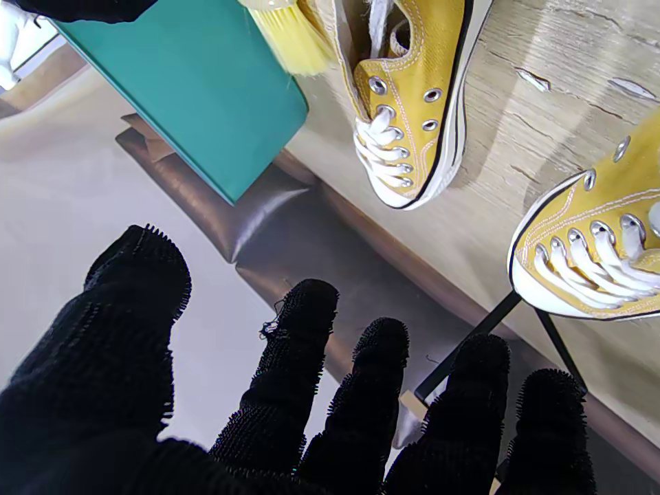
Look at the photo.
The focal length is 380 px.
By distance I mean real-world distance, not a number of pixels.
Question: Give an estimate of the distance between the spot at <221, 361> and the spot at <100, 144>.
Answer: 0.527 metres.

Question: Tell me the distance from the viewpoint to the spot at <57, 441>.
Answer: 0.050 metres.

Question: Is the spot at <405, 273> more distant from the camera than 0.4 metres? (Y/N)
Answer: Y.

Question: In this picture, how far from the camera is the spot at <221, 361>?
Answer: 0.610 metres.

